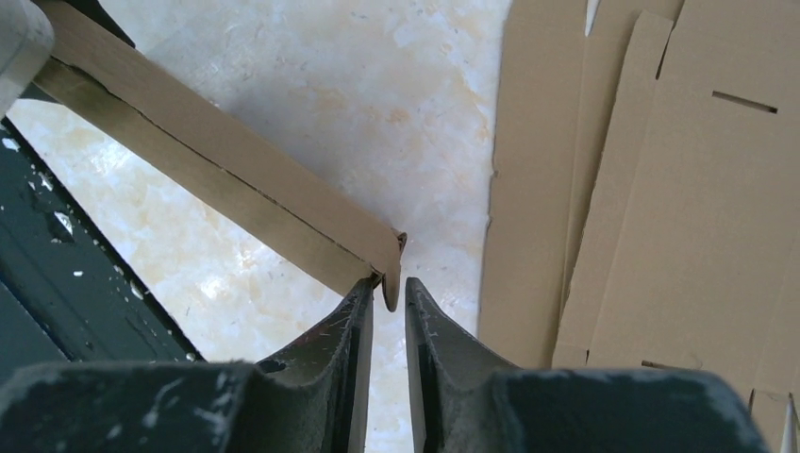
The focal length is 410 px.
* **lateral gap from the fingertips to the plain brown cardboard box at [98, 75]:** left: 4.0 in
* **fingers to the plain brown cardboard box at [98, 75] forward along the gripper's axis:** 2.0 in
